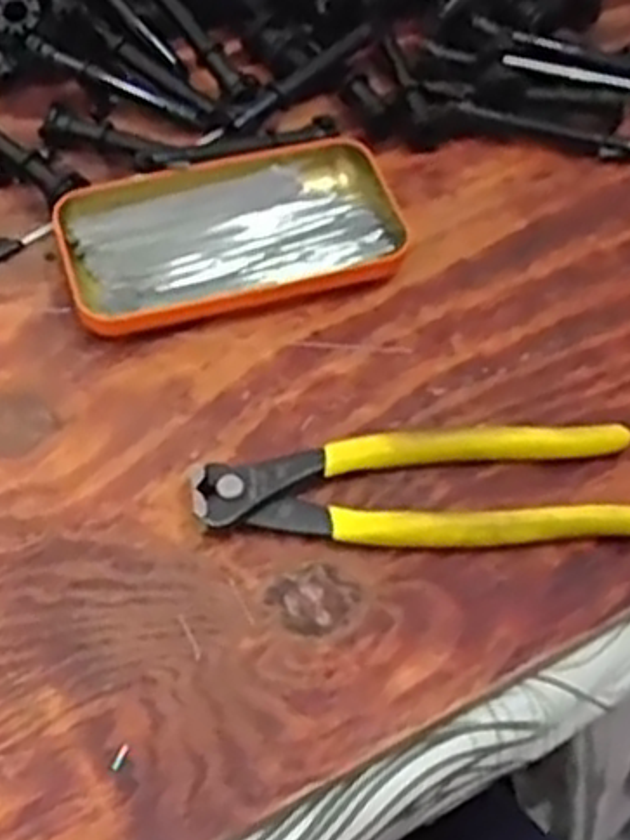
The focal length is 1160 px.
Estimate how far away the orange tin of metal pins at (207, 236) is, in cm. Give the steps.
Edge pixels: (62, 272), (395, 200)
Actual size: about 14.5 cm
Apparent size = sqrt((395 - 62)^2 + (272 - 200)^2) = 341 px
Distance from the camera = focal length * actual size / apparent size = 1160 * 14.5 / 341 = 49.3 cm
